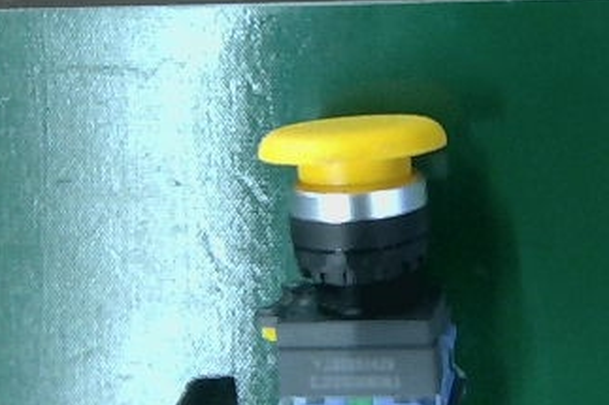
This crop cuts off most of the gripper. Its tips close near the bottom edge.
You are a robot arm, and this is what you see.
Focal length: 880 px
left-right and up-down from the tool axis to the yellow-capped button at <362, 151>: 3 centimeters left, then 4 centimeters up
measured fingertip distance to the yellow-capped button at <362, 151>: 5 centimeters
